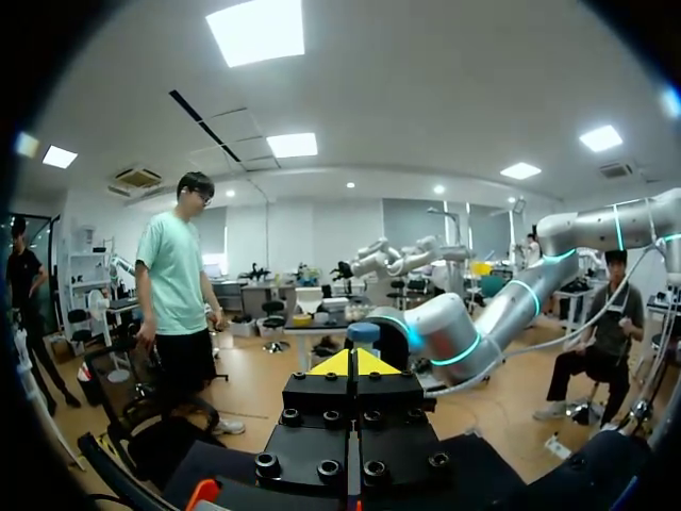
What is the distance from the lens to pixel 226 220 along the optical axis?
4.66 metres

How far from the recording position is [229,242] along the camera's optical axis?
4.69 metres

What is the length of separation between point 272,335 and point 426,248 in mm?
2679

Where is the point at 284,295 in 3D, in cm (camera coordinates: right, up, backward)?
(-114.8, -50.1, -376.8)

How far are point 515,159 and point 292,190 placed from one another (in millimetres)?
4034

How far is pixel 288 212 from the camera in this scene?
188.73 inches

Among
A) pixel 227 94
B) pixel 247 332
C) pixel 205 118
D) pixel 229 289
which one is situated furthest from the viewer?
pixel 229 289

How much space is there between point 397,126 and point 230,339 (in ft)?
12.06

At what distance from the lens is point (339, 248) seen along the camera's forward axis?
16.102ft

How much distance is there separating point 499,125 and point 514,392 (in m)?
2.77

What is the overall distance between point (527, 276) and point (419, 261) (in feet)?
3.32

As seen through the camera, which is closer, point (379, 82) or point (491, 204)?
point (379, 82)

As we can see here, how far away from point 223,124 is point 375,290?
3935mm

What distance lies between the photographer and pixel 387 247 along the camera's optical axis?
97.03 inches

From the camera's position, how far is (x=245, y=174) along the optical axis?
313.0cm

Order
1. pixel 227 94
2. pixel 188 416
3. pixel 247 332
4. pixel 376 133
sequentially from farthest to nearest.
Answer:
pixel 247 332 > pixel 376 133 > pixel 227 94 > pixel 188 416

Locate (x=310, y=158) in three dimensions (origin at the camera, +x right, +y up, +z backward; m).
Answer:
(-0.596, 1.575, -2.983)

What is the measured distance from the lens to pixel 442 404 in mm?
1476

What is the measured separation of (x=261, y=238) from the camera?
4.76 meters

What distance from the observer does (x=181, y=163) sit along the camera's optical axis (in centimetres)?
226.8

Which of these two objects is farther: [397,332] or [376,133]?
[376,133]

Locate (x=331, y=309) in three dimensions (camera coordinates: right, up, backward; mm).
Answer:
(-150, -325, -1693)
